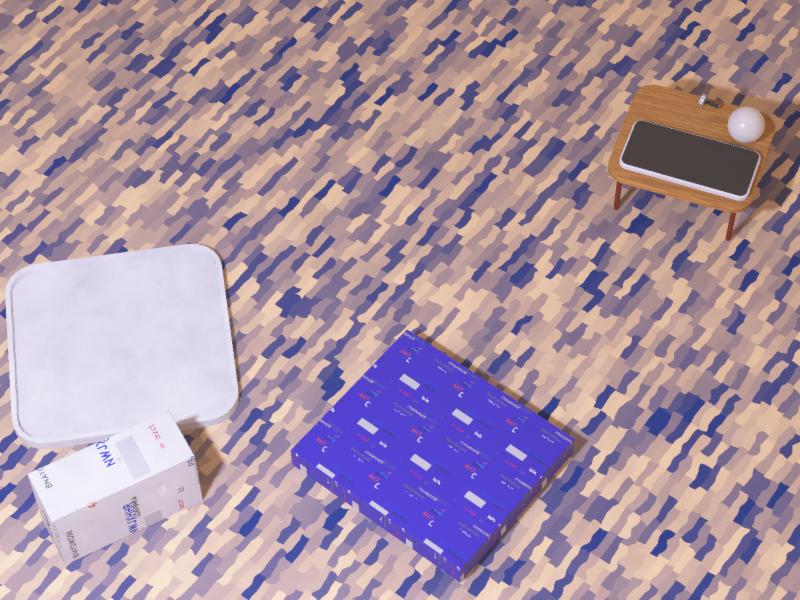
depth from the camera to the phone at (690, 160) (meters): 2.31
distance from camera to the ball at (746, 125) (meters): 2.30
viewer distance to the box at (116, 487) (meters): 2.05
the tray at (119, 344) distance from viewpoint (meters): 2.26
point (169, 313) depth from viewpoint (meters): 2.29
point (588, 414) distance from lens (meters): 2.21
